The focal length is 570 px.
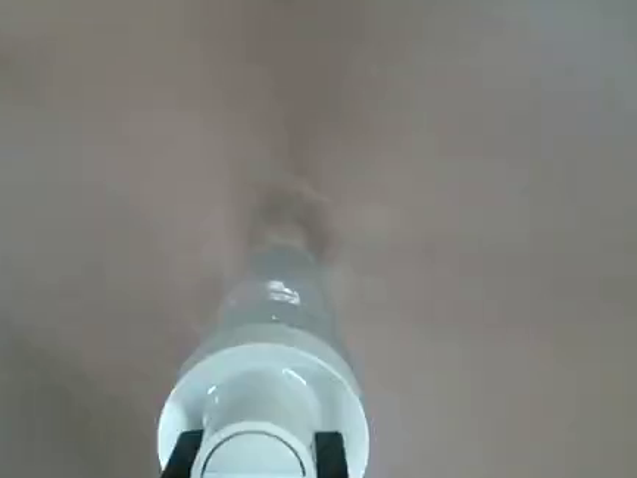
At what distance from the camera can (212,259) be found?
1.300 feet

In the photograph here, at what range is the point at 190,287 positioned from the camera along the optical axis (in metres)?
0.40

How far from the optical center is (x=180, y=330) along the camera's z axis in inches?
15.85

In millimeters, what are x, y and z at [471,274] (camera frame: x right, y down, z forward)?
(106, 25, 401)

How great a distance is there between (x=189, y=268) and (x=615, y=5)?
332 millimetres

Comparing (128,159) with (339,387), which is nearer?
(339,387)

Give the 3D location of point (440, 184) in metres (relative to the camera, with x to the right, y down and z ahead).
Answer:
(0.083, -0.037, 0.392)

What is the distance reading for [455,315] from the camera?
0.41 metres

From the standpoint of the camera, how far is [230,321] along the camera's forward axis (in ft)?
0.63

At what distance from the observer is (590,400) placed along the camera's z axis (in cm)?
41.5

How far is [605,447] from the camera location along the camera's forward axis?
0.42 meters

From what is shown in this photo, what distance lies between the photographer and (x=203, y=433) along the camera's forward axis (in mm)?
138

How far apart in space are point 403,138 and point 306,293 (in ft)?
0.45

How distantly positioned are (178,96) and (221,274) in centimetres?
12.4

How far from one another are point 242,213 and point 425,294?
0.14 metres

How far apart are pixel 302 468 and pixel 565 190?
33.1cm

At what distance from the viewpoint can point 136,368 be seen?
15.98 inches

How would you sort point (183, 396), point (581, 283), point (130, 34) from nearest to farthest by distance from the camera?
point (183, 396)
point (130, 34)
point (581, 283)

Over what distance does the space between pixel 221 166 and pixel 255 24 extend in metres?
0.10

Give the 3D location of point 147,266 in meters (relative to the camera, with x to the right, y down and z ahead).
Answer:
(-0.120, 0.020, 0.396)

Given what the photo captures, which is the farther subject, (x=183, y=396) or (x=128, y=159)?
(x=128, y=159)

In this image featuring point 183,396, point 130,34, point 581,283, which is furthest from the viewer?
point 581,283

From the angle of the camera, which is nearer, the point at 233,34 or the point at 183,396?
the point at 183,396
